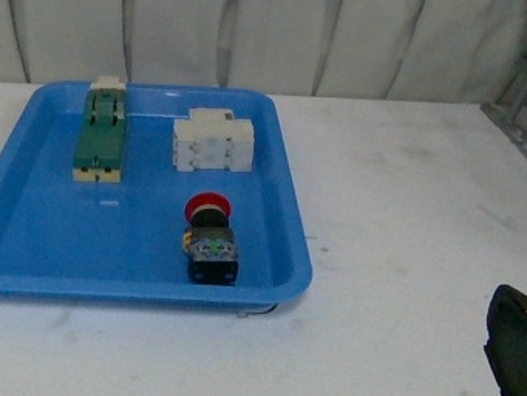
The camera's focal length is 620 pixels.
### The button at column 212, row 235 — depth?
about 18.2 inches

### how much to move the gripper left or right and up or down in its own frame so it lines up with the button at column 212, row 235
right 0.8 inches; down 8.6 inches

